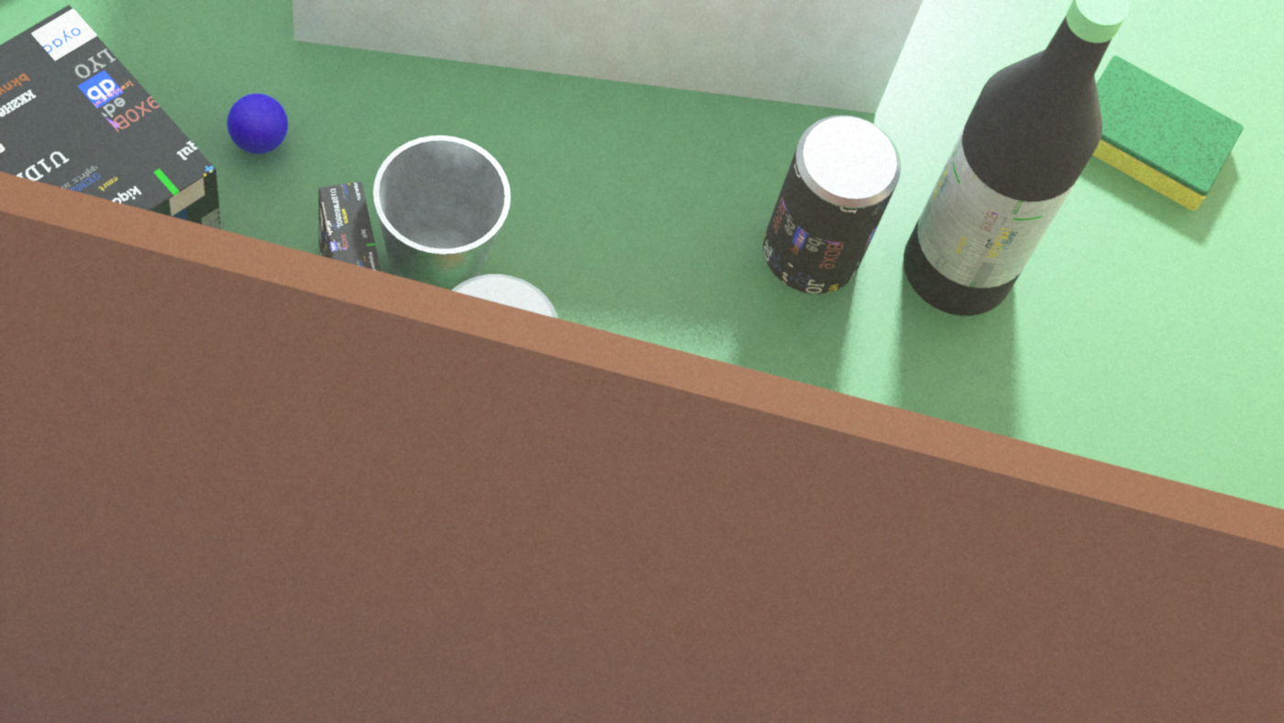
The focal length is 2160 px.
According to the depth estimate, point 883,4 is one hundred thirty-eight centimetres from the camera.
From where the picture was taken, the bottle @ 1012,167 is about one hundred twenty-seven centimetres away.
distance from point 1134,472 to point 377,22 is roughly sixty-four centimetres
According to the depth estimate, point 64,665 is one hundred sixty-six centimetres from the camera.
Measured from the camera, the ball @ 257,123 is one hundred thirty-eight centimetres away.
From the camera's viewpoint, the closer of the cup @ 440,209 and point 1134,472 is point 1134,472.
